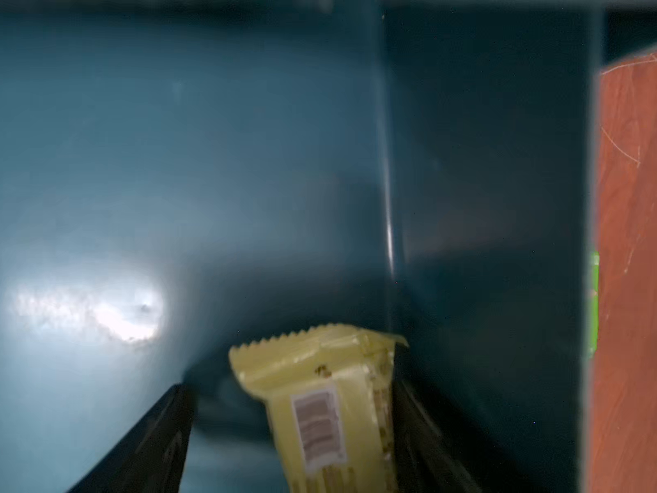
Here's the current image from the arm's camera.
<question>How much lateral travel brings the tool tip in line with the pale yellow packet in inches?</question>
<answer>right 0.3 in</answer>
